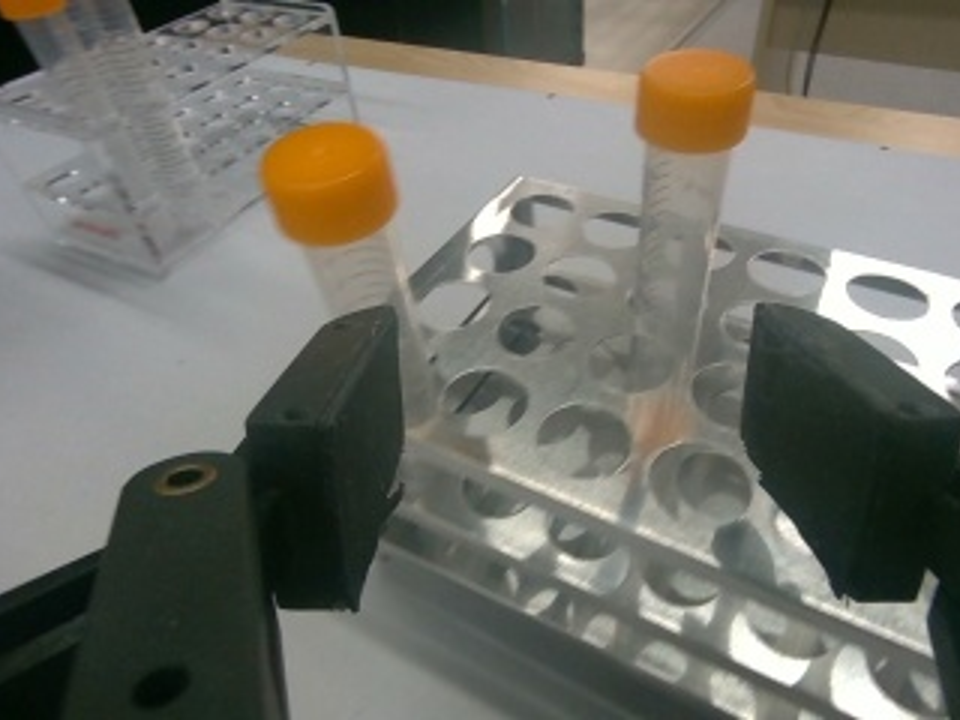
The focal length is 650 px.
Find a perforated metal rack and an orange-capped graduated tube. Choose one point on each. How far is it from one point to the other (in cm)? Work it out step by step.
Perforated metal rack: pixel (631, 541), depth ≈ 11.5 cm
Orange-capped graduated tube: pixel (697, 82), depth ≈ 11.3 cm
Difference in the image plane ≈ 8.1 cm
Depth difference = 11.5 − 11.3 = 0.2 cm
Total distance = √(difference in the image plane² + depth difference²) = √(8.1² + 0.2²) = 8.1 cm
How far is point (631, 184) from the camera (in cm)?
33.7
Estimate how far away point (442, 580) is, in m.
0.187
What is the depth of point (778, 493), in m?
0.097
